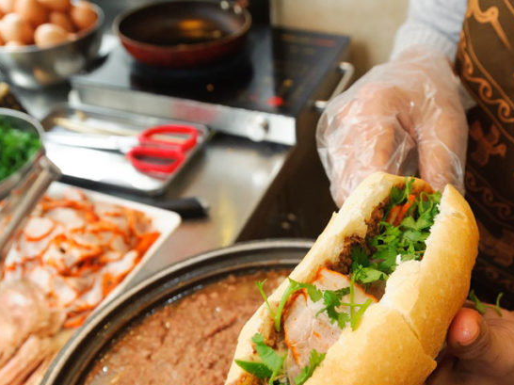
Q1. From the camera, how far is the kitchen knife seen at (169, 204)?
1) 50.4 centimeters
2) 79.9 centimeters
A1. 2

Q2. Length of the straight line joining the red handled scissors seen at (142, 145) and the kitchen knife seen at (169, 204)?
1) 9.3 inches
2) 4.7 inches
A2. 2

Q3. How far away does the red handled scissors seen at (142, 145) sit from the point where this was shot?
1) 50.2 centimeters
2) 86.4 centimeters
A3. 2

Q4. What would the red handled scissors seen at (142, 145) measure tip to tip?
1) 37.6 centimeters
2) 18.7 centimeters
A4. 2

